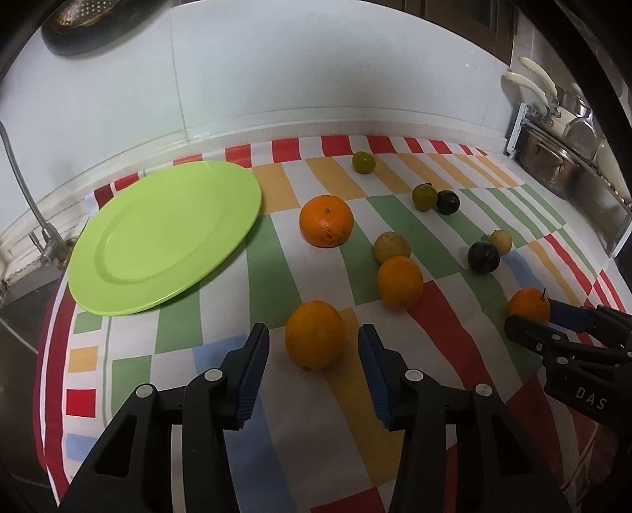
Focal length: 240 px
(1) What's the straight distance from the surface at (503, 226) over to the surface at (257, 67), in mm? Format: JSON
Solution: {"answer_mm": 368}
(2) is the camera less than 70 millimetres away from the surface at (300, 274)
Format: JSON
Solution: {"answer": false}
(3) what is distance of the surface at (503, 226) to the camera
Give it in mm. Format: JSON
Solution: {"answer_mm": 232}
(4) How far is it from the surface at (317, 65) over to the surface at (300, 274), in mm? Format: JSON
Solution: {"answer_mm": 282}
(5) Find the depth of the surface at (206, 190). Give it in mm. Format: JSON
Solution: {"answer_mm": 237}
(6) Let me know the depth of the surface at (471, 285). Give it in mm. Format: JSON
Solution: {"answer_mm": 173}
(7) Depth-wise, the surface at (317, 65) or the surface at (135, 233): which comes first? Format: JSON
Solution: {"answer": "surface at (135, 233)"}
